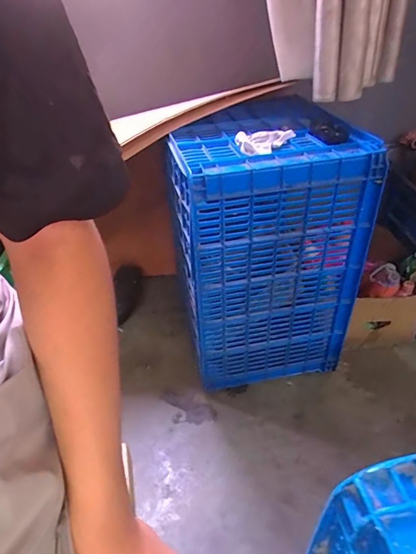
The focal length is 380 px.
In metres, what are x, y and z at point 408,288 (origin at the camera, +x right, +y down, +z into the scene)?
(0.582, 0.035, 1.092)

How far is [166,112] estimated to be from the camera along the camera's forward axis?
3.520 feet

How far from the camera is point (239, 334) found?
967mm

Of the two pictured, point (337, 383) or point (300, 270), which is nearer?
point (300, 270)

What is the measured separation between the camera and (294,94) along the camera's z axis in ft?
3.418

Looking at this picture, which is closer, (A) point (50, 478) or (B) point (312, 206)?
(A) point (50, 478)

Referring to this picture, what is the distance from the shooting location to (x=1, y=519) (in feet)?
0.767

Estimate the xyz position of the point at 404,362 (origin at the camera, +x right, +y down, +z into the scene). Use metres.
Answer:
(0.614, 0.266, 1.173)

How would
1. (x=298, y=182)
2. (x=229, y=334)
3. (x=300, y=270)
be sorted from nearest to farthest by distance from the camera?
1. (x=298, y=182)
2. (x=300, y=270)
3. (x=229, y=334)

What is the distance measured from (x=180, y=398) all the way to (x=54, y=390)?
2.763 feet

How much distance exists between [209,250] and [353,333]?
644 mm

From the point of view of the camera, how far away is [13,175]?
0.663 feet

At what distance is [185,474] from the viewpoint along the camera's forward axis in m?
0.897

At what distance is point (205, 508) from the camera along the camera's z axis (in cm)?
82.9

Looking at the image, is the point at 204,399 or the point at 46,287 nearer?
the point at 46,287

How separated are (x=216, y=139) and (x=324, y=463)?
831mm

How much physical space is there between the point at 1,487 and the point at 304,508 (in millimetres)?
817

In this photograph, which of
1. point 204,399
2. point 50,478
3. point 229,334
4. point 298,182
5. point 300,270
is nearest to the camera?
point 50,478

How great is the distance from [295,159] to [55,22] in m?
0.606

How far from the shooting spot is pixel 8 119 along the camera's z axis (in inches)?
7.59

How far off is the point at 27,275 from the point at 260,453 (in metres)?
0.846

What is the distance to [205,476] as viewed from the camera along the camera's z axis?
883 mm

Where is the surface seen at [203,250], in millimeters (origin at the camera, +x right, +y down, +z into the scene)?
(-9, -55, 796)
